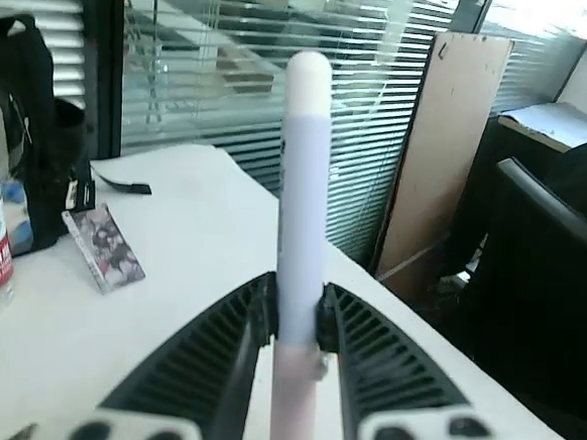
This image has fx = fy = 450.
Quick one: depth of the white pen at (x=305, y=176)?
4.7 inches
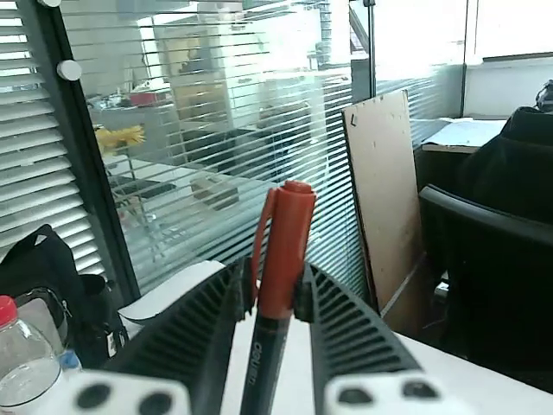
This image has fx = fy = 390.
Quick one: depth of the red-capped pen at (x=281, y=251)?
5.1 inches
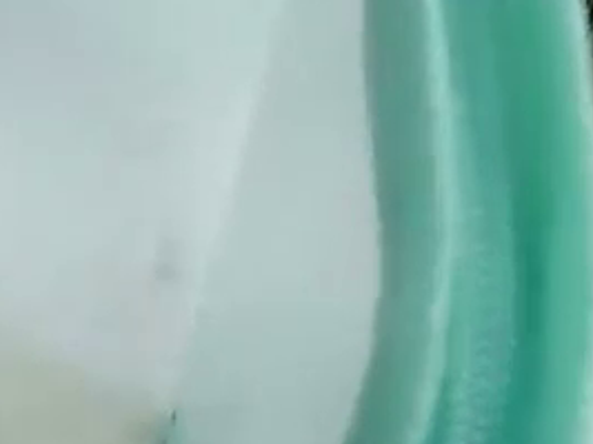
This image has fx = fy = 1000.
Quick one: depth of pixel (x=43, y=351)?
11.3 inches
